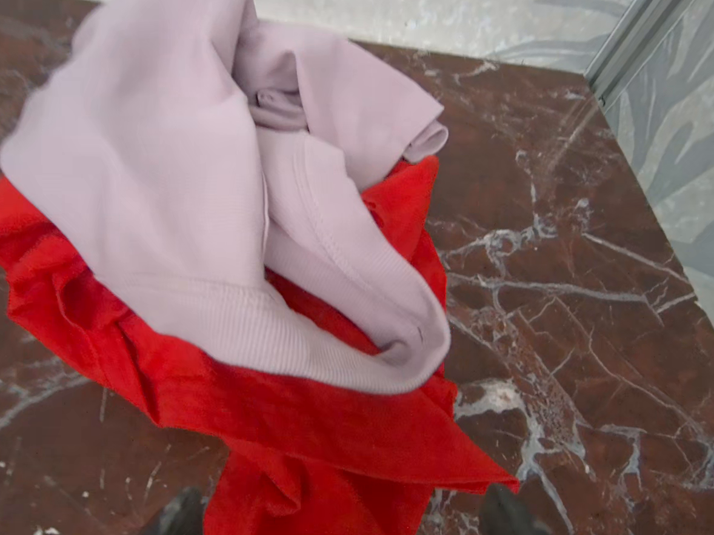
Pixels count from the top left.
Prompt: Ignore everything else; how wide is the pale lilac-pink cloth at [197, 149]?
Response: 0.19 m

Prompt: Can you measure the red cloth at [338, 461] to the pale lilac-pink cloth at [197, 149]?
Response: 0.14 m

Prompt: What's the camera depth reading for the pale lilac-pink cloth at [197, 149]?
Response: 0.18 m

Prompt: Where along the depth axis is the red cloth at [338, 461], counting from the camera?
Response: 0.17 m

